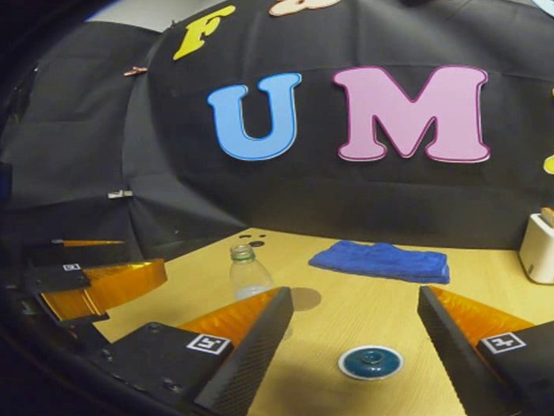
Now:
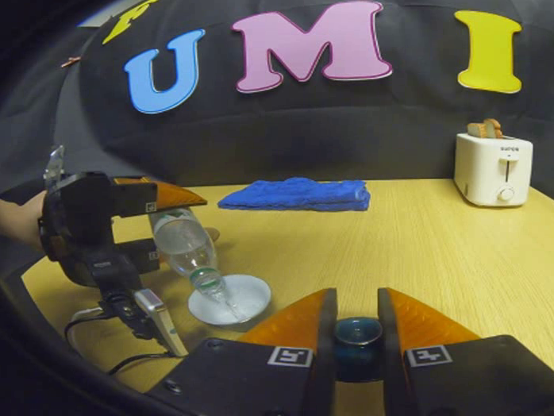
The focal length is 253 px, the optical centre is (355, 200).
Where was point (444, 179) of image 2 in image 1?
[509, 250]
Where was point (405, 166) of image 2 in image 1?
[482, 240]
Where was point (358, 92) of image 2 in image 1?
[453, 172]
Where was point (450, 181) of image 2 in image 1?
[515, 254]
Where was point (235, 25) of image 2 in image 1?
[336, 77]
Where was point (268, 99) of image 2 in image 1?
[368, 169]
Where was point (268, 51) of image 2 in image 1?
[373, 117]
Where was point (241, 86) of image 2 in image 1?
[343, 152]
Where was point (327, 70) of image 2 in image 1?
[430, 148]
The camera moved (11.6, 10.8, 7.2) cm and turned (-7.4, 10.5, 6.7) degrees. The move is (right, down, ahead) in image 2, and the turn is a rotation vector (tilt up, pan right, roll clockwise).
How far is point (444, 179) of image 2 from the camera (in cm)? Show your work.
In image 1: (509, 250)
Lens distortion: too large to triangulate
Depth ≈ 67.5 cm
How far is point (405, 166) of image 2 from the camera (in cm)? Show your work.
In image 1: (482, 240)
Lens distortion: too large to triangulate
Depth ≈ 66.1 cm
